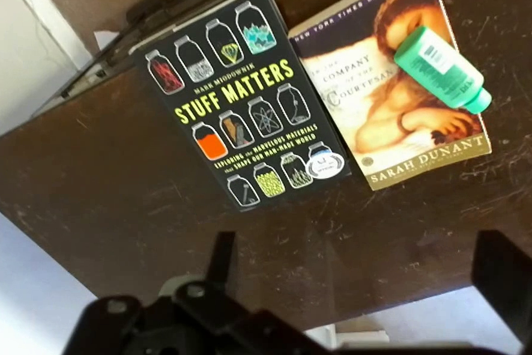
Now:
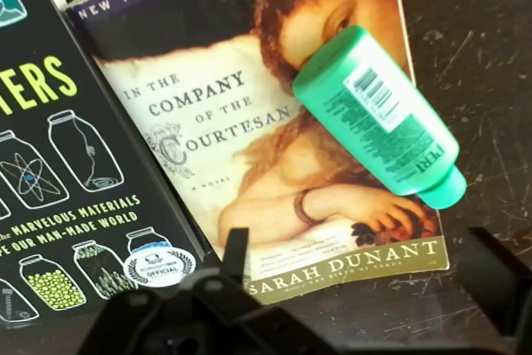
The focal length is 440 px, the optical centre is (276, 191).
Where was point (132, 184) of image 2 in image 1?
[314, 118]
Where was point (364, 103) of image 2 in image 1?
[429, 61]
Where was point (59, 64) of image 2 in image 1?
[286, 62]
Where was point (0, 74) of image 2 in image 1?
[260, 70]
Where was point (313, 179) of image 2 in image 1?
[407, 106]
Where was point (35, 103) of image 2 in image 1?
[273, 82]
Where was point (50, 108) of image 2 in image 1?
[279, 84]
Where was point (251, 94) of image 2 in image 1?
[372, 65]
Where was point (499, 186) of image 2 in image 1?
[523, 103]
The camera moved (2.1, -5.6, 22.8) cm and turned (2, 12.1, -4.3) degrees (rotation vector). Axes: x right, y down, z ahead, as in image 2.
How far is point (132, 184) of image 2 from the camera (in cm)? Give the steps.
Match in image 1: (314, 118)
Lens distortion: small
Corrected for the turn = (314, 118) rotated by (-2, -12.1, 4.3) degrees = (226, 133)
Shift in x = 226 − 132 = 94 px
Pixels from centre = 226 − 276 = -50 px
Depth = (focal length × move right − pixels from centre × move ahead) / shift = (440 × 2.1 − (-50) × 22.8) / 94 = (924 − (-1140)) / 94 = 2064 / 94 = 22.0 cm
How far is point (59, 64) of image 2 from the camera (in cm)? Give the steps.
Match in image 1: (286, 62)
Lens distortion: small
Corrected for the turn = (286, 62) rotated by (-2, -12.1, 4.3) degrees = (202, 74)
Shift in x = 202 − 59 = 143 px
Pixels from centre = 202 − 276 = -74 px
Depth = (focal length × move right − pixels from centre × move ahead) / shift = (440 × 2.1 − (-74) × 22.8) / 143 = (924 − (-1687.2)) / 143 = 2611.2 / 143 = 18.3 cm
